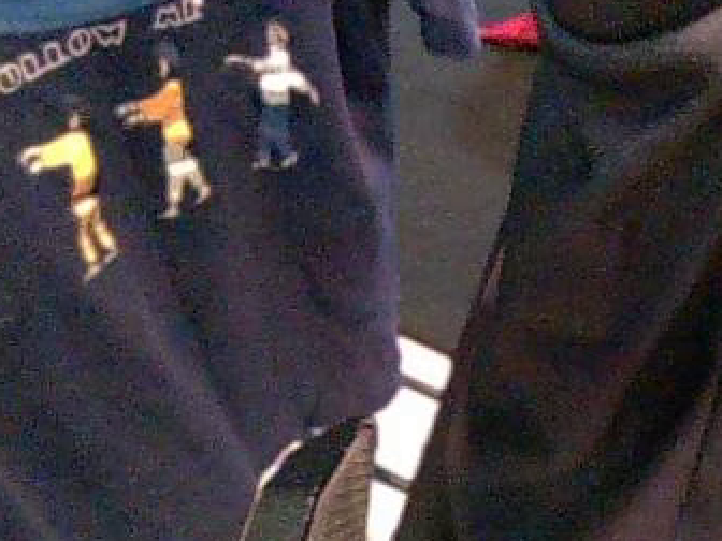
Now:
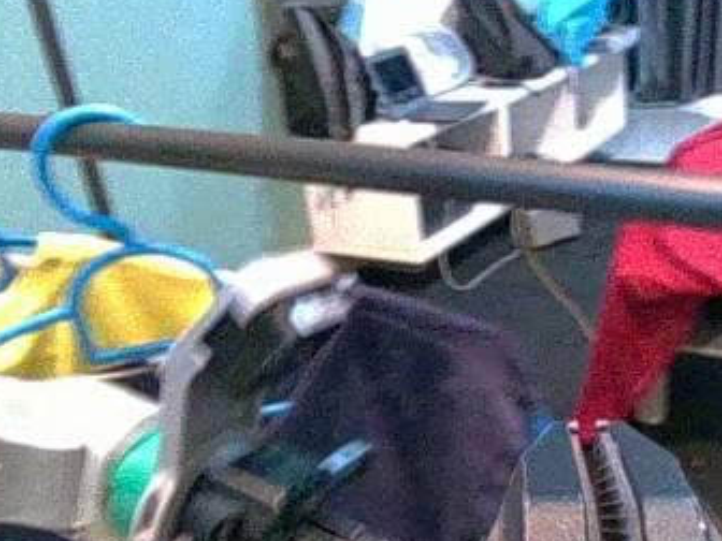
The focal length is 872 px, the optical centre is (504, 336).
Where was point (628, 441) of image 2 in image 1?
on the gripper
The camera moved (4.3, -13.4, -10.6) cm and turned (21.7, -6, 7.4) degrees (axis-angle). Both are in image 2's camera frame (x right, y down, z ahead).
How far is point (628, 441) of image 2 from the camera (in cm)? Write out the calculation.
Match in image 1: it moves with the camera, so can't triangulate
Estimated depth ≈ 9.9 cm
